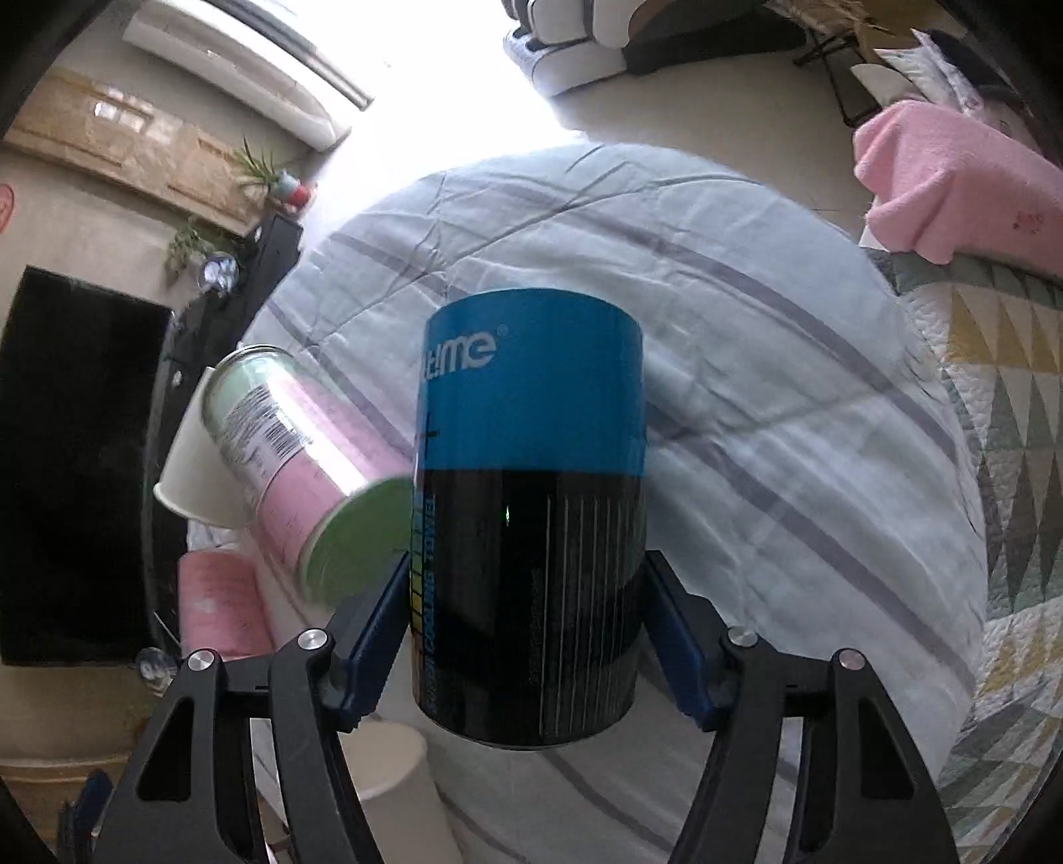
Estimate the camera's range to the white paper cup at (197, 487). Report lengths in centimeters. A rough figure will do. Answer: Approximately 18 centimeters
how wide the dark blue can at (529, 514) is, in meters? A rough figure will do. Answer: Approximately 0.06 meters
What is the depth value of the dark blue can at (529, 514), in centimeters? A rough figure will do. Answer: Approximately 9 centimeters
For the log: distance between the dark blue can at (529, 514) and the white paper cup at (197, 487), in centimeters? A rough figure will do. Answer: Approximately 21 centimeters
